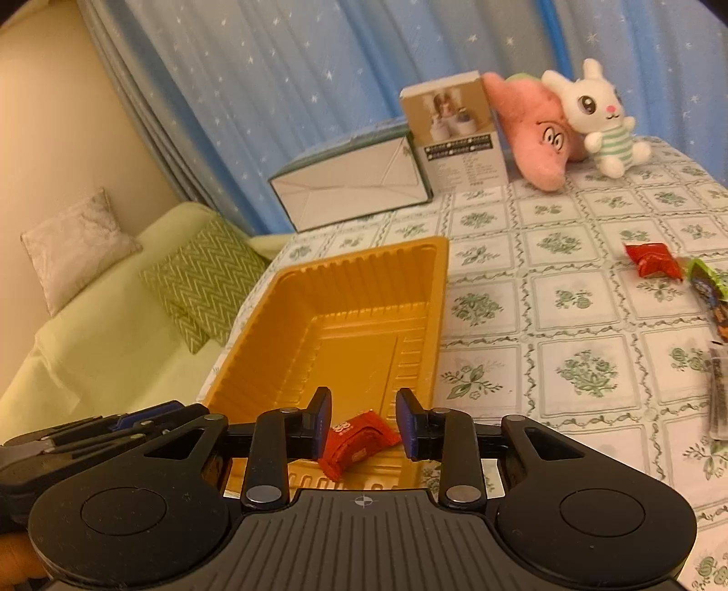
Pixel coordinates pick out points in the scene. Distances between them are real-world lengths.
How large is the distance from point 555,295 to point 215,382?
1.120ft

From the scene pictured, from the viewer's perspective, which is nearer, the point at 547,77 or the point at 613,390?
the point at 613,390

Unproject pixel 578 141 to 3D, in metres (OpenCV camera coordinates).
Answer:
(0.348, -0.282, 0.417)

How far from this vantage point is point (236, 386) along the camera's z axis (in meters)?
0.31

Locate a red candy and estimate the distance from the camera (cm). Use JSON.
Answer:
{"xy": [653, 266], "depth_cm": 24.0}

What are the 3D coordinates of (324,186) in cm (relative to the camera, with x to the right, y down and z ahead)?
(-6.8, -22.5, 56.5)

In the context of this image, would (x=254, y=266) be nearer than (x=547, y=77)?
No

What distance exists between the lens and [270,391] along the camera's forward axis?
344mm

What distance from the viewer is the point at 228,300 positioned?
1.14 metres

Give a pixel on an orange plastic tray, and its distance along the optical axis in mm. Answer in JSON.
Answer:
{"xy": [364, 268], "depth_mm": 369}

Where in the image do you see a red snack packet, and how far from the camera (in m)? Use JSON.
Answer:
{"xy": [357, 439], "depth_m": 0.243}

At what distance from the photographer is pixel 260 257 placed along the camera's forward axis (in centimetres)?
125.5

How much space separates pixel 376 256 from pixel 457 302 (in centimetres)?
9.7

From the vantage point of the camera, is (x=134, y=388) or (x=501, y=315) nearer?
(x=501, y=315)

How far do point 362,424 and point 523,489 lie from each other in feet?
0.68

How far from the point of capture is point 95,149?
103.2cm

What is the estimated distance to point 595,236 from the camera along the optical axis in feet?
1.05

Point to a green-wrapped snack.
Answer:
(710, 291)

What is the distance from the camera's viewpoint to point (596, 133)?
1.175ft

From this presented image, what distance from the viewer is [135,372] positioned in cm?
106.2

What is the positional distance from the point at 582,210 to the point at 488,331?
0.770ft

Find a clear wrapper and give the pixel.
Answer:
(719,391)
